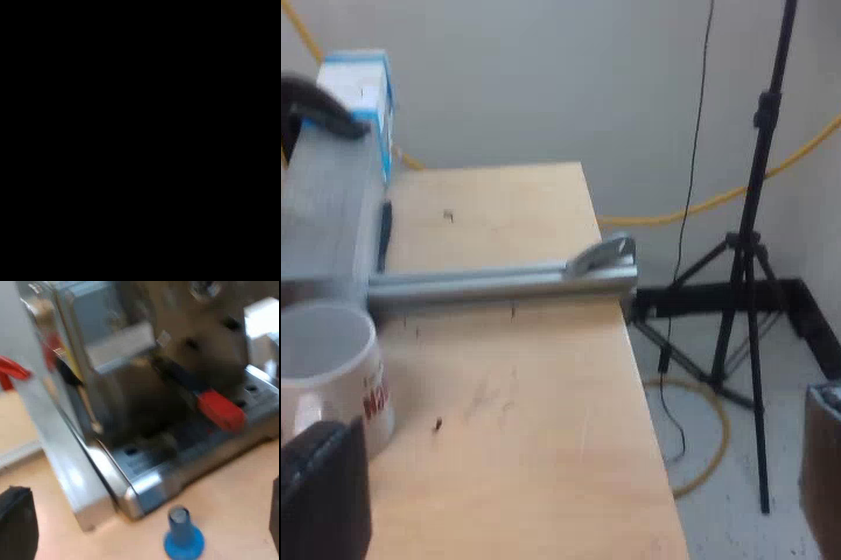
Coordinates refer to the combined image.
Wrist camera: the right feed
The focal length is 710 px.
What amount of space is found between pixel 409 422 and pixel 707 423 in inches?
40.15

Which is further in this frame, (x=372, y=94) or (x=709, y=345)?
(x=709, y=345)

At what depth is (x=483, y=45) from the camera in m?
1.29

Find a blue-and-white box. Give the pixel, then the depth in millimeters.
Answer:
(358, 87), 850 millimeters

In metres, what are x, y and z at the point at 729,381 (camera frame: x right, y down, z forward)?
(0.362, 0.217, 1.527)

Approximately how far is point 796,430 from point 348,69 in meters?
1.08

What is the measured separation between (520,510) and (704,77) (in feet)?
3.60

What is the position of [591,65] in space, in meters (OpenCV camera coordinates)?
(0.055, -0.400, 1.335)

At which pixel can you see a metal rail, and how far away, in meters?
[497, 280], 0.627 meters

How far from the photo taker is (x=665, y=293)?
169.3 cm

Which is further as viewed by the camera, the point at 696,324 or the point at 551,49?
the point at 696,324

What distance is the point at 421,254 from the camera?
704 millimetres

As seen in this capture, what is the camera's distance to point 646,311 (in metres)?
1.72

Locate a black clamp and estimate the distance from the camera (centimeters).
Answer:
(310,103), 74.7 centimeters

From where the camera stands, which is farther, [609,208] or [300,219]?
[609,208]

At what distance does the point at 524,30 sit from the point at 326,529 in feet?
4.21

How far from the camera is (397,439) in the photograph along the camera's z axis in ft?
1.72

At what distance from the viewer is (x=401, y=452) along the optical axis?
514 millimetres

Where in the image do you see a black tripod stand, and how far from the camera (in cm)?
(754,245), 126.7 cm

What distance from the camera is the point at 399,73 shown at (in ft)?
4.28

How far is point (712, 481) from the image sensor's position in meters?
1.34

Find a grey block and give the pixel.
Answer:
[310, 222]
